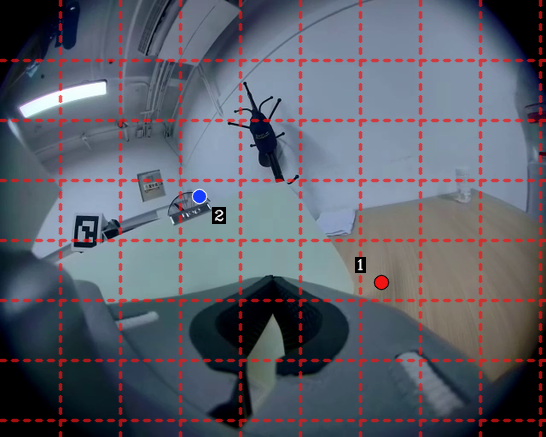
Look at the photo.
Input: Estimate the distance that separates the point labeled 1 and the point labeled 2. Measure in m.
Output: 1.91 meters
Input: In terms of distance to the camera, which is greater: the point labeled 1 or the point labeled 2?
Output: the point labeled 2
